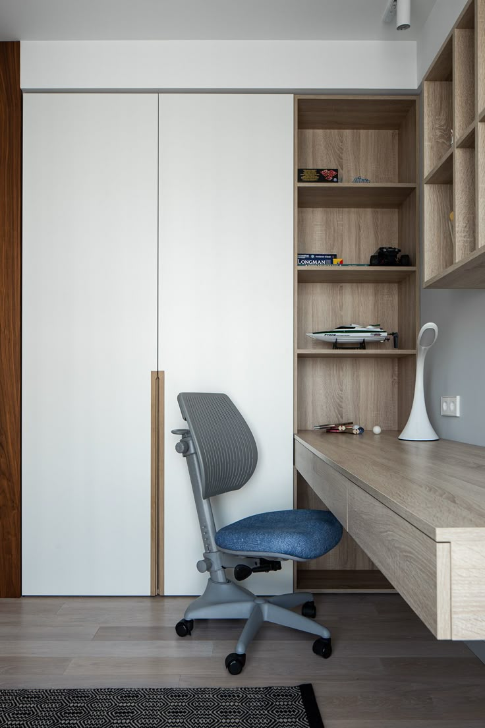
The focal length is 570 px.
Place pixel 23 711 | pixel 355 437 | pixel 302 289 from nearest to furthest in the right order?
pixel 23 711, pixel 355 437, pixel 302 289

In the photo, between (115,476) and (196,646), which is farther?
(115,476)

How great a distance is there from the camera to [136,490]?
270 cm

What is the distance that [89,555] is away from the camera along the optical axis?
2678mm

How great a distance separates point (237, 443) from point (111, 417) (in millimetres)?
654

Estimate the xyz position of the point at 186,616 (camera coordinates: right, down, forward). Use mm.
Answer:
(-219, 994, 2246)

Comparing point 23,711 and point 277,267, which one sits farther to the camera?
point 277,267

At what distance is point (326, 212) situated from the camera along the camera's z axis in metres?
3.07

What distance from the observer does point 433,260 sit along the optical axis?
6.53ft

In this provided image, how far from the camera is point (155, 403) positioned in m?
2.71

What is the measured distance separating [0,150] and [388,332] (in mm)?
2122

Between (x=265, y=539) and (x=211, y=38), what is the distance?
2.28m

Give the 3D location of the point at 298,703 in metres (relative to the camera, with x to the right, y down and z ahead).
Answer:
(0.17, 1.04, 1.74)

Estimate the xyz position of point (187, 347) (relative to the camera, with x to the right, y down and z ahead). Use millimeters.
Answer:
(-263, -80, 2727)

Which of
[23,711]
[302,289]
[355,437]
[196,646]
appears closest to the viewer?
[23,711]

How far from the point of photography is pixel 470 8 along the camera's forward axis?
167cm

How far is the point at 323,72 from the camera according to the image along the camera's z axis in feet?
8.91

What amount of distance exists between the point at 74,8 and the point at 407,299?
6.68 ft

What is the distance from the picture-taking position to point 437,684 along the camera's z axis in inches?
73.5

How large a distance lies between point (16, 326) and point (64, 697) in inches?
63.6

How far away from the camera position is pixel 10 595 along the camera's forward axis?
2670mm

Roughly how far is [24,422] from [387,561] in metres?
2.11
